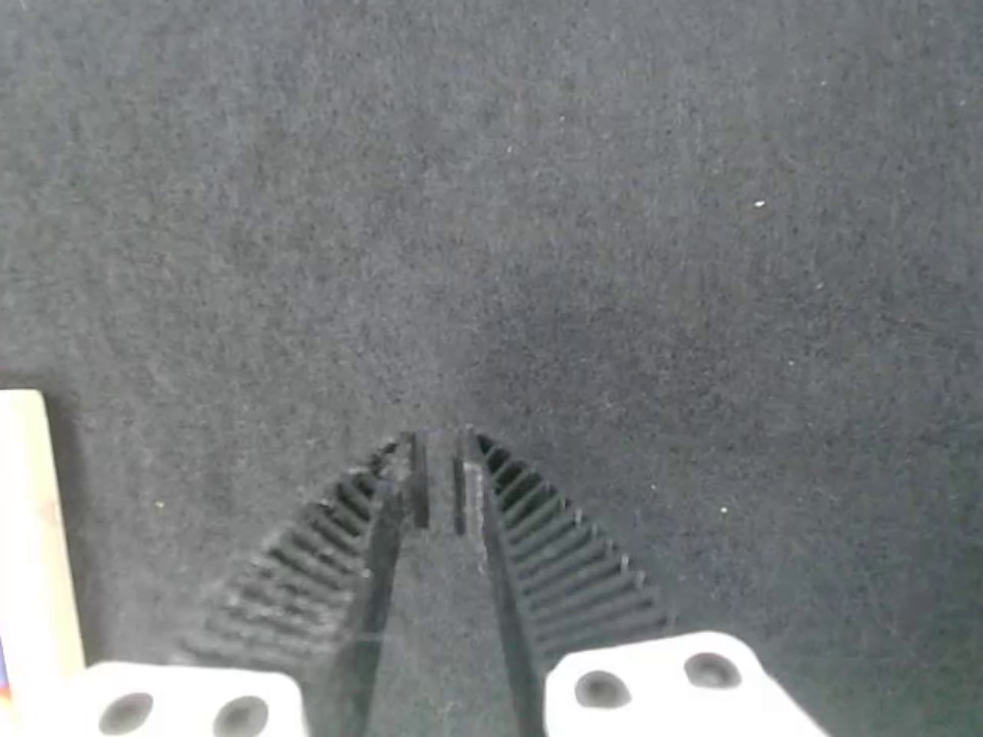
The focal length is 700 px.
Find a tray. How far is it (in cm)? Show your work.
Location: (31, 538)
Endpoints: (43, 398), (43, 682)
Apparent span = 682 - 398 = 284 px
Physical span ≈ 5.7 cm
Depth = focal length × physical span / apparent span = 700 × 5.7 / 284 = 14.0 cm
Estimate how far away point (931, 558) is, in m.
0.14
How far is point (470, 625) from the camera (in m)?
0.14
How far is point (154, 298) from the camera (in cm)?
13.9
